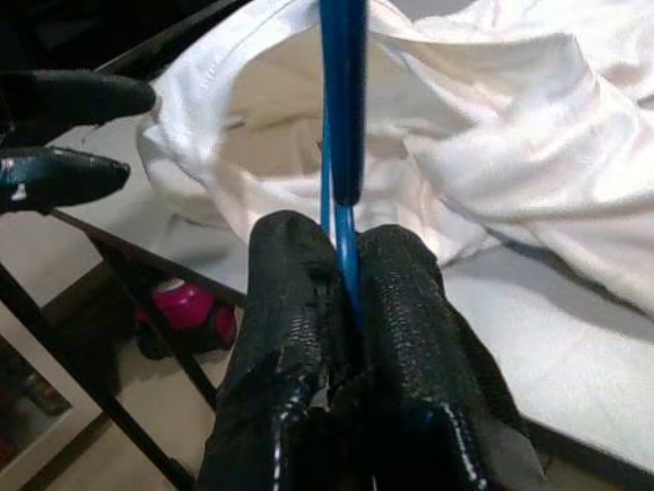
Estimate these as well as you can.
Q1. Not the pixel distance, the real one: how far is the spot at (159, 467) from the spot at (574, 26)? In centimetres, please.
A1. about 80.9 cm

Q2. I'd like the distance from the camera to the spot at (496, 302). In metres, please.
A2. about 0.215 m

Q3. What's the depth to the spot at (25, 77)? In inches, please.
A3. about 10.1 in

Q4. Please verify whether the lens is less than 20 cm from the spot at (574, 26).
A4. no

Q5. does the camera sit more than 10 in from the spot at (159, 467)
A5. yes

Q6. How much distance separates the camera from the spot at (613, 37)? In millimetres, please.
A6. about 322 mm

